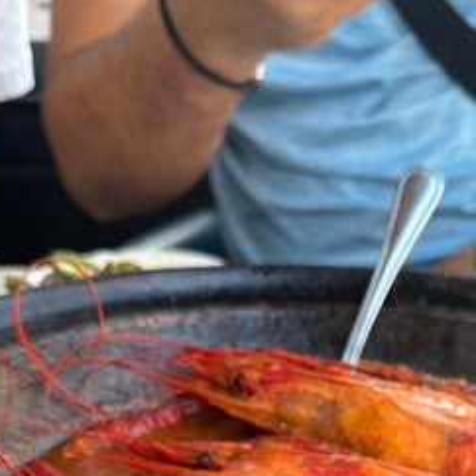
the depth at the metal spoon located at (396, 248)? 23.1 inches
